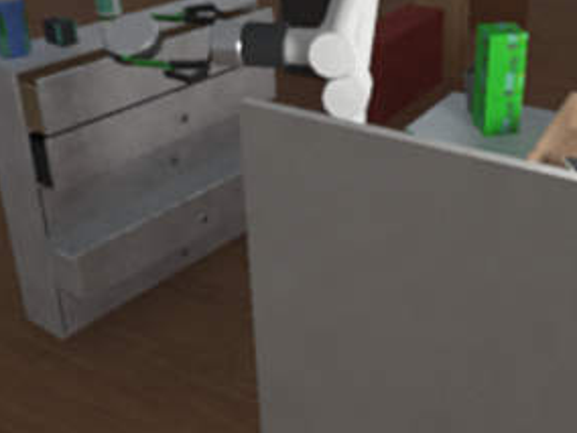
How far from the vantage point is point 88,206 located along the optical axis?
218.8 centimetres

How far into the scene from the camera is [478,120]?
1.587 meters

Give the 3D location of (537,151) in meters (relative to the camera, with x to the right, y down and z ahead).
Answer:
(0.416, -0.108, 1.341)

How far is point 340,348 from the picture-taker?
1257mm

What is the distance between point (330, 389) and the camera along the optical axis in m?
1.310

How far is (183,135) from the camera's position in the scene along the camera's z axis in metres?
2.273

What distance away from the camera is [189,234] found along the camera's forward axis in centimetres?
235.4

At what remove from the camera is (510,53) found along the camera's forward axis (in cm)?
148.5

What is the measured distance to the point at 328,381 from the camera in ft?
4.280

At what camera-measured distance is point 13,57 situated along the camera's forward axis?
1.981 m

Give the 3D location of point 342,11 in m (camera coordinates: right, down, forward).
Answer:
(0.077, -0.297, 1.172)
